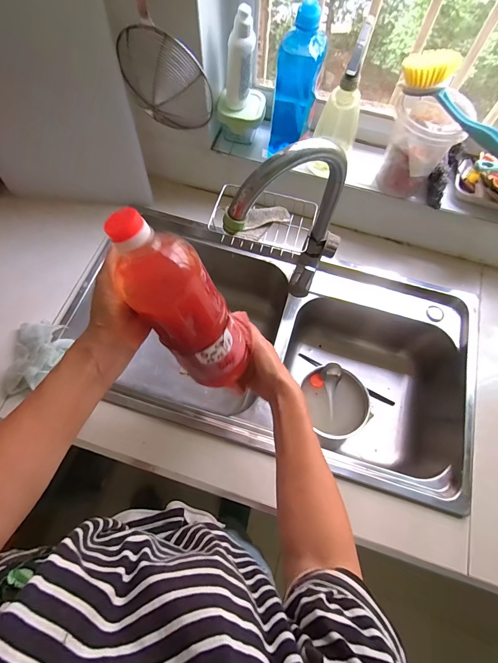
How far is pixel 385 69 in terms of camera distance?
2.557ft

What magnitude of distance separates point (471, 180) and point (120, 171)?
2.363 feet

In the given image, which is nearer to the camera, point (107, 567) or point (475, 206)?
point (107, 567)

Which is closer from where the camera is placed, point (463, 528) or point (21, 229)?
point (463, 528)

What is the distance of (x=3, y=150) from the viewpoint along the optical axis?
0.670 m

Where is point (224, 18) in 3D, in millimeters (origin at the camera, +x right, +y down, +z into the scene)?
(-41, -527, 552)

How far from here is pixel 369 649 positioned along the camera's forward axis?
22.9cm

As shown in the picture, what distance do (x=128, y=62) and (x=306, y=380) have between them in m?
0.668

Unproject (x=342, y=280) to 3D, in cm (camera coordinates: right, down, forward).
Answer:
(21.1, -11.5, 73.8)

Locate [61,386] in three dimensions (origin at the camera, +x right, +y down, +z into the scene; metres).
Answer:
(-0.179, 0.052, 0.314)

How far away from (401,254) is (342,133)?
295 mm

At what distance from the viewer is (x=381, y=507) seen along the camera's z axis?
1.799 feet

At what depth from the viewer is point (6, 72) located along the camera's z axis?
57.2 cm

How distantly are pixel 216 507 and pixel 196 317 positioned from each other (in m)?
1.052

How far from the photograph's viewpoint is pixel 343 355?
0.853m

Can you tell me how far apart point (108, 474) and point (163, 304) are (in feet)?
3.558

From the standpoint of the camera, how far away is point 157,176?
71.6 cm

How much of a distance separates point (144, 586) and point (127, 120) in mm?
713

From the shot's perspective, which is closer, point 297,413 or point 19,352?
point 297,413

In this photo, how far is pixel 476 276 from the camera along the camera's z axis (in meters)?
0.720

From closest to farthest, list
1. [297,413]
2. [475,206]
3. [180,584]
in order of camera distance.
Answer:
[180,584] → [297,413] → [475,206]

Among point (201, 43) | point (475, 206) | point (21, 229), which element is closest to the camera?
point (201, 43)

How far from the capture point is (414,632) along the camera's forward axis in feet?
5.311
